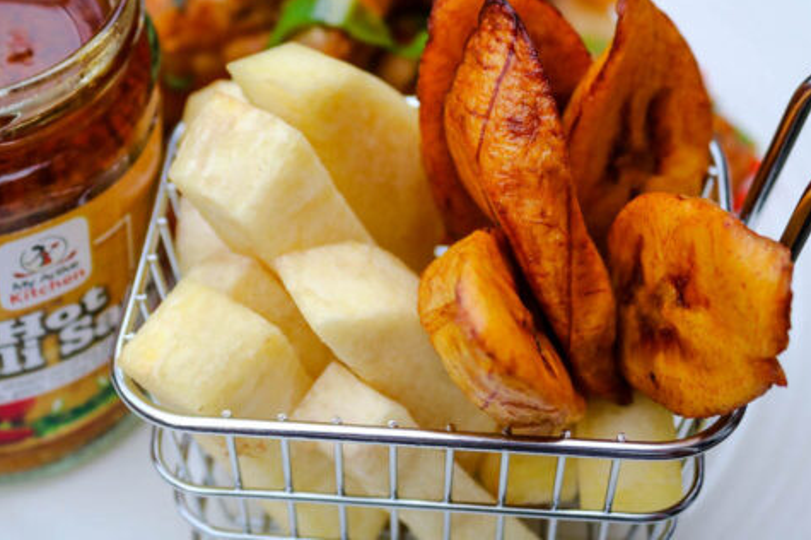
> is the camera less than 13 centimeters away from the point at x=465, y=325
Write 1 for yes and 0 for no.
0
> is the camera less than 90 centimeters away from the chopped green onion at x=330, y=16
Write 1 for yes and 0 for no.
1
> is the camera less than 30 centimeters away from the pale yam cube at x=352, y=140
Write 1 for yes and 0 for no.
0
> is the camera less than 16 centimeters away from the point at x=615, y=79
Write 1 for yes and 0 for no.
0
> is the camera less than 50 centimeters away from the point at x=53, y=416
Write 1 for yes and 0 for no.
1
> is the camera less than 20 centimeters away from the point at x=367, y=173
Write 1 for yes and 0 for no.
0
